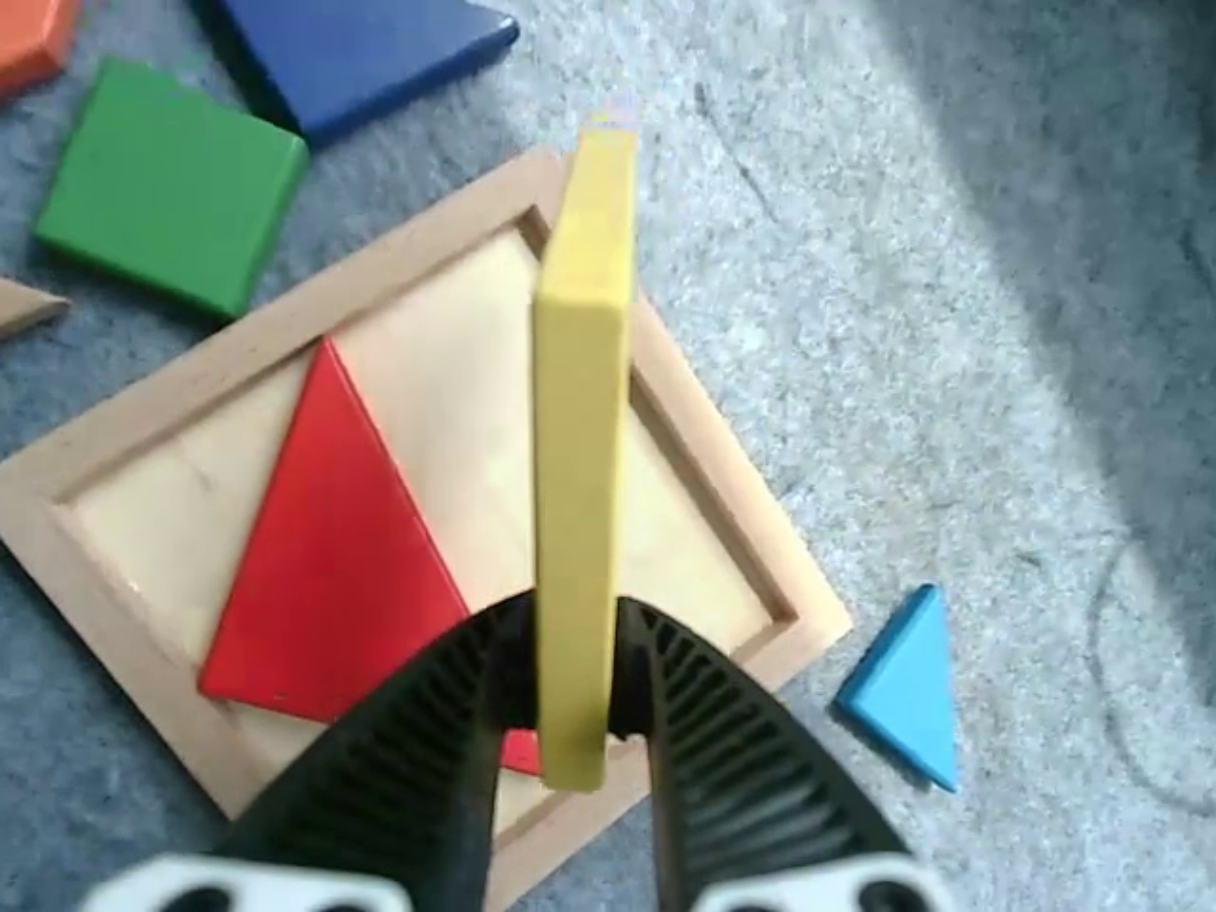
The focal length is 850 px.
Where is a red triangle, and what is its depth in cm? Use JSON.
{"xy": [325, 550], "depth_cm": 15.9}
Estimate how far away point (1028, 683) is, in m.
0.211
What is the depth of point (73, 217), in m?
0.146
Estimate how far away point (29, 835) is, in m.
0.153
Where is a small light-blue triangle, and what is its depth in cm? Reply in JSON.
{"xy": [905, 686], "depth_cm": 19.2}
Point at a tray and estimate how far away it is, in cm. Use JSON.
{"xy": [747, 512], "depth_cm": 18.1}
